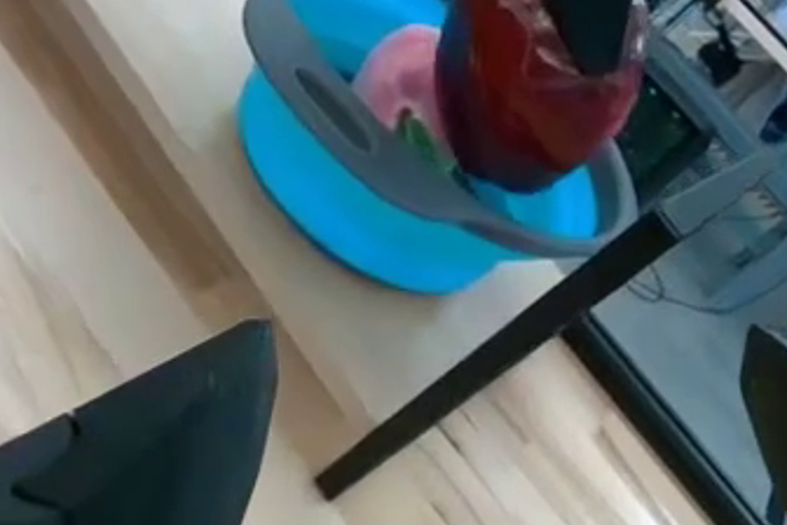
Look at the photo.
Prompt: Suppose the dark red apple at (x=537, y=66) and the pink fruit at (x=401, y=66) switched positions. On which side of the dark red apple at (x=537, y=66) would the pink fruit at (x=401, y=66) then be, right or left?
Response: right

Prompt: Nudge the pink fruit at (x=401, y=66) a little leftward in the picture: are the dark red apple at (x=537, y=66) and the pink fruit at (x=401, y=66) then closer together or further apart?
Response: further apart

